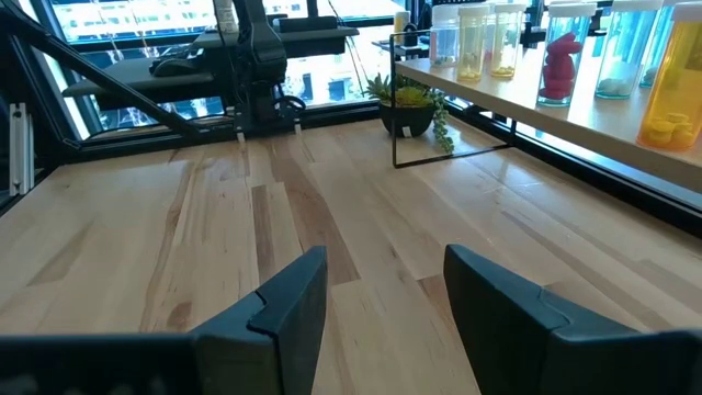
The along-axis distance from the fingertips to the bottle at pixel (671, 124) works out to 7.3 cm.
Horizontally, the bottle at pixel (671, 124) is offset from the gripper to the right.
